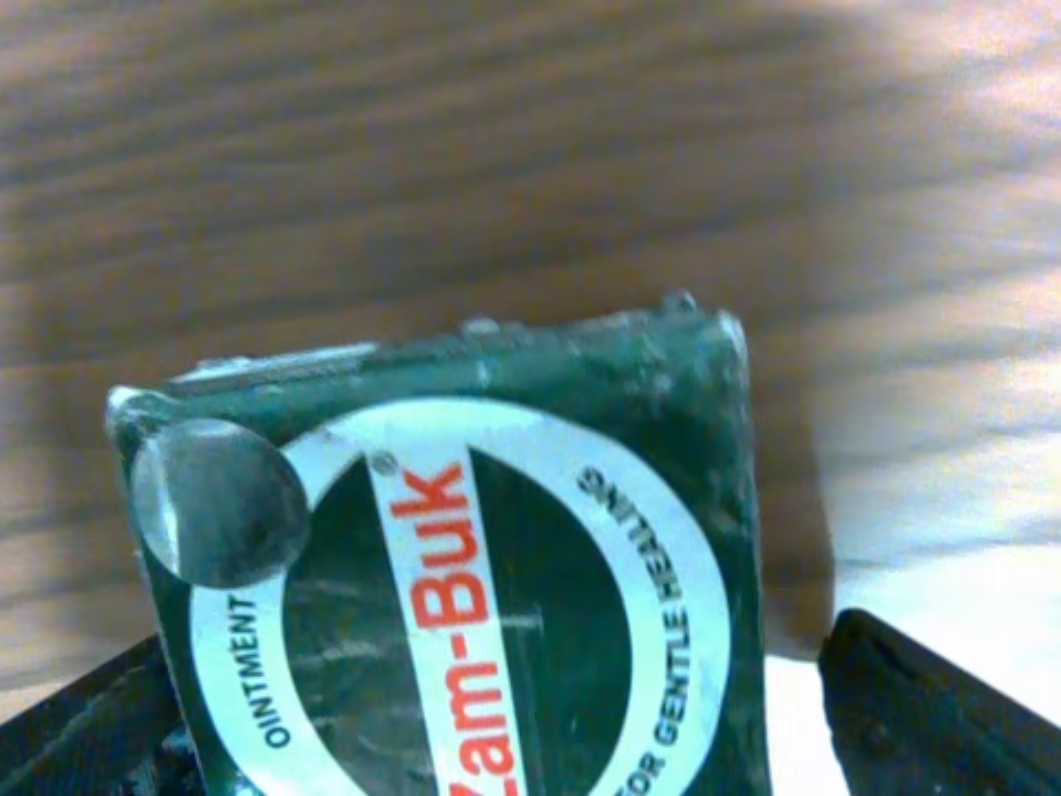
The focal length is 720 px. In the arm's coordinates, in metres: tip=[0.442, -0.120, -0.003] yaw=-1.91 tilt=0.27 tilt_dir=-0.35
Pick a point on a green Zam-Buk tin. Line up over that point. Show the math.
Green Zam-Buk tin: pixel (445, 516)
Where the gripper would land: (515, 653)
Offset right in the image ≈ -0.006 m
Offset up in the image ≈ 0.029 m
Image right, in the arm's axes = (cos(yaw), sin(yaw)) = (cos(-1.91), sin(-1.91)) = (-0.333, -0.943)
Image up, in the arm's axes = (-sin(yaw), cos(yaw)) = (0.943, -0.333)
Move = offset right * image right + offset up * image up = -0.006 * (-0.333, -0.943) + 0.029 * (0.943, -0.333) = (0.029, -0.004) m
Target = tip + move = (0.442, -0.120) + (0.029, -0.004) = (0.471, -0.124) m
Distance to move = sqrt(0.029^2 + (-0.004)^2) = 0.029 m
Lined up before the move (within 0.02 m)? 0.029 >= 0.02, so no
